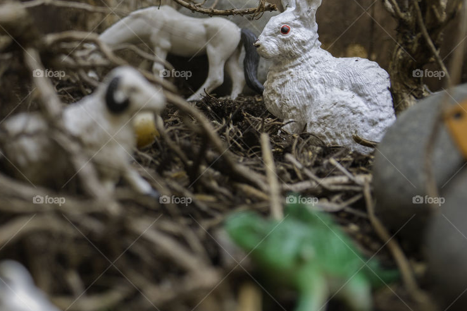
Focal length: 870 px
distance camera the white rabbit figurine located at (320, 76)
326mm from the camera.

